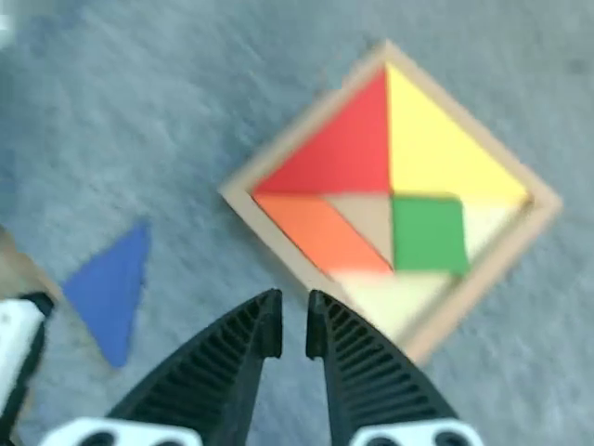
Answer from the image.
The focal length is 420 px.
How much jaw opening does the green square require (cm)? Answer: 3.3 cm.
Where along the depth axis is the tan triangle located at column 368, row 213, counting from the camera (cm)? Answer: 20.2 cm.
